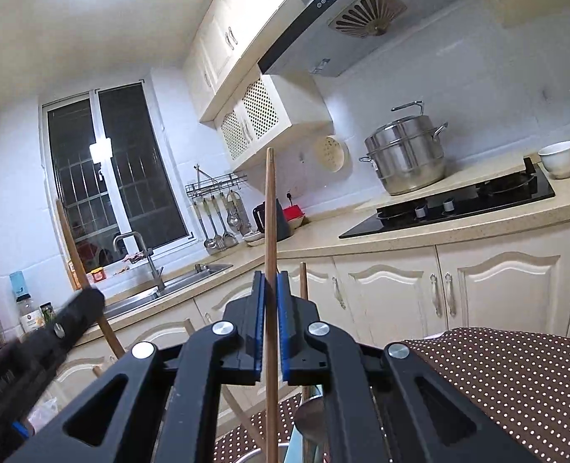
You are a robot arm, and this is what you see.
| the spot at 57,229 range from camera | 1.098 m |
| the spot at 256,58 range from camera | 1.006 m |
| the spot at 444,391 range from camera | 0.050 m |
